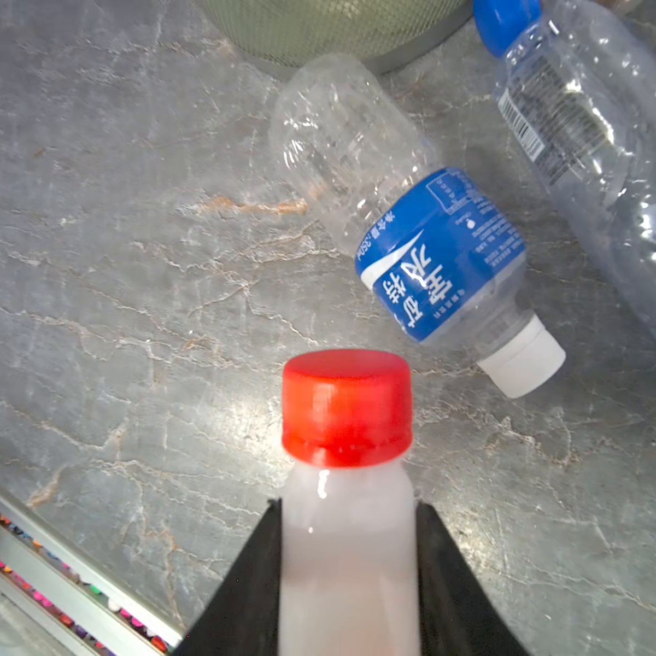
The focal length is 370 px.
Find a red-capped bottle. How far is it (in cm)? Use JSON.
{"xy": [346, 414], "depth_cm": 7.3}
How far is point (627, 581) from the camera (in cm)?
17.7
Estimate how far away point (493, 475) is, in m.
0.193
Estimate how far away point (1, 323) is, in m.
0.284
